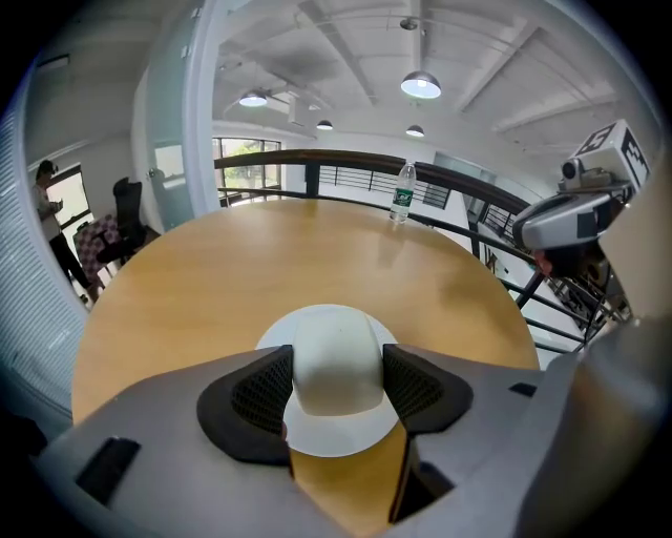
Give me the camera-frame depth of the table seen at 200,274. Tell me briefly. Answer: Looks like 0.228 m.
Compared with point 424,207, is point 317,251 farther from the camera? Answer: no
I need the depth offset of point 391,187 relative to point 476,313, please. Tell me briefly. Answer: Depth difference is 5.037 m.
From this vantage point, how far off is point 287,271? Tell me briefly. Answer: Close to 0.260 m.
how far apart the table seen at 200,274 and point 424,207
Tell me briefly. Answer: I'd say 6.318 m.
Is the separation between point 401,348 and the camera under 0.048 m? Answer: no
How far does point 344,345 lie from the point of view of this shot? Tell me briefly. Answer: The depth is 0.086 m.
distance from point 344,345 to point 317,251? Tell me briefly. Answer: It's about 0.253 m.
